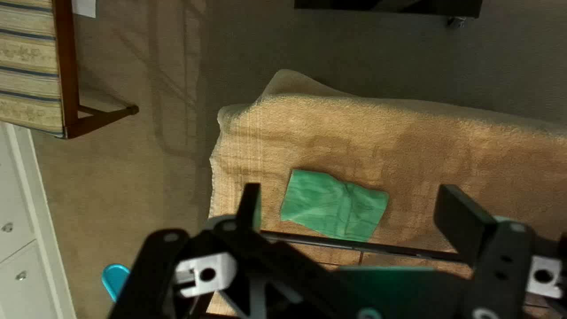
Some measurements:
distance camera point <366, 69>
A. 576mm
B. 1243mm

B

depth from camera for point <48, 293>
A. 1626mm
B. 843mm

A

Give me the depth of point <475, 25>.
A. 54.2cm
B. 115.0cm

B

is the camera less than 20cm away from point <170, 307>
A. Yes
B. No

A

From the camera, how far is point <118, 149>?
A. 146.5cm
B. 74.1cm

A

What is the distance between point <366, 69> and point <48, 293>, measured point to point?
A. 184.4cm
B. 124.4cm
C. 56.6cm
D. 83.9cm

A

